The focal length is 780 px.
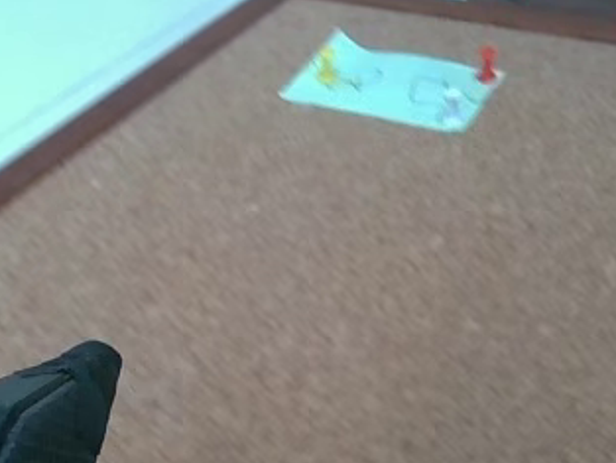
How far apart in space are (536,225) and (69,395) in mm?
175

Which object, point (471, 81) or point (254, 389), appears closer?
point (254, 389)

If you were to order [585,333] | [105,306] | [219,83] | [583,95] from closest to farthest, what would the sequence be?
1. [585,333]
2. [105,306]
3. [583,95]
4. [219,83]

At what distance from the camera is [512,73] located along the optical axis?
1.020 ft

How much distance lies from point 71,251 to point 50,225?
0.70 inches

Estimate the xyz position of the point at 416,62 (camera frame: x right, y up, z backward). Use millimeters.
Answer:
(44, 69, -324)

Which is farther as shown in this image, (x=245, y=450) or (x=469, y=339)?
(x=469, y=339)

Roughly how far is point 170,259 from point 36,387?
151 mm

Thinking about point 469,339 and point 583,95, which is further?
point 583,95

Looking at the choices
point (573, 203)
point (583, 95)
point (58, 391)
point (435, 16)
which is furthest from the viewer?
point (435, 16)

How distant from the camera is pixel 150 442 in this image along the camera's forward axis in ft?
0.580

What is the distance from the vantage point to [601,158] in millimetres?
257

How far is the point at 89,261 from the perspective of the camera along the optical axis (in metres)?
0.235

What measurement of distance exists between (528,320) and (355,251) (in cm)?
5.5

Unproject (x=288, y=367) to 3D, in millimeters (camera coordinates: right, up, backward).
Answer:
(-5, -35, -193)

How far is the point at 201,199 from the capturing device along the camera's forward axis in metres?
0.256

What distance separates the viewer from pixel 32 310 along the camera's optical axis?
0.218 metres

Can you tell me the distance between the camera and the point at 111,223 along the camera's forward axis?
0.250 meters

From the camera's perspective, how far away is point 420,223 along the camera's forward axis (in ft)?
0.777

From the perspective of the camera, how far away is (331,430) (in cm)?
17.5

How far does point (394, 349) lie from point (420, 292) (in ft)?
0.075

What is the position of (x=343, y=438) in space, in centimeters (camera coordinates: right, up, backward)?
(0.8, -4.8, -17.3)

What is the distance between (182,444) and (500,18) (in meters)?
0.253
